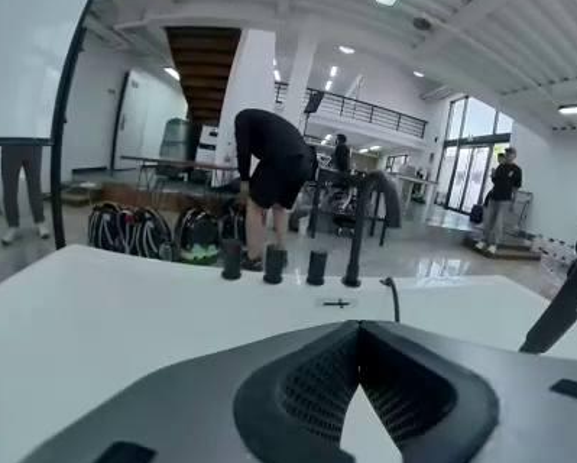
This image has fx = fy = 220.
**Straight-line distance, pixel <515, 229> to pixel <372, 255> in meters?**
4.34

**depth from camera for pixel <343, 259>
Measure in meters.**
2.20

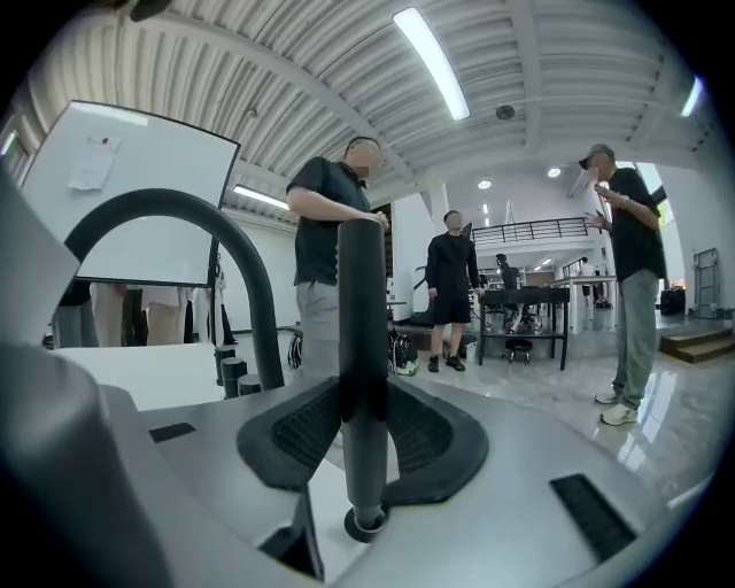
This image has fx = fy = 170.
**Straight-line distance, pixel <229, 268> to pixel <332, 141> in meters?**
3.29

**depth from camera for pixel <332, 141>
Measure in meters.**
1.94

